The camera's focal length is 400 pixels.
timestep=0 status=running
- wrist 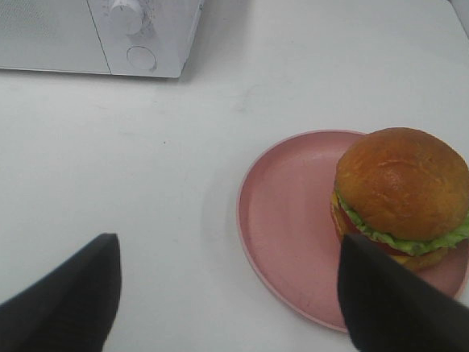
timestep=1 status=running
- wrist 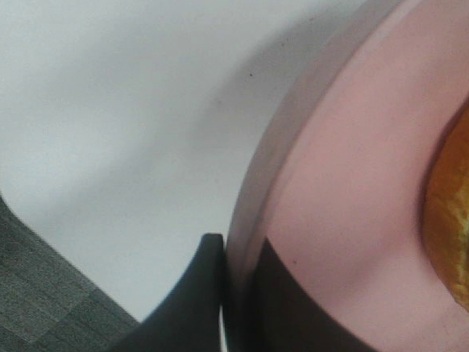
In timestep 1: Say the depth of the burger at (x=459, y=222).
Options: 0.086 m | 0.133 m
0.133 m
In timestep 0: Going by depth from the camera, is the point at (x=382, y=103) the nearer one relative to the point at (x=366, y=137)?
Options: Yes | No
No
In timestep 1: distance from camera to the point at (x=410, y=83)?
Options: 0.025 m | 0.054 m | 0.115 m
0.115 m
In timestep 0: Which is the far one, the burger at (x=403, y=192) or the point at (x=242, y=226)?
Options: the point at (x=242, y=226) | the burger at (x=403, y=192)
the point at (x=242, y=226)
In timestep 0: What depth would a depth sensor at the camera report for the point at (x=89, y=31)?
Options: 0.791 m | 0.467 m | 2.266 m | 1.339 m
0.467 m
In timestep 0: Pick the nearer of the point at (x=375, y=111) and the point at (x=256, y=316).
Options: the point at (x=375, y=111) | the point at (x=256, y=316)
the point at (x=256, y=316)
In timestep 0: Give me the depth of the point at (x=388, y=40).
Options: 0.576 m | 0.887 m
0.576 m
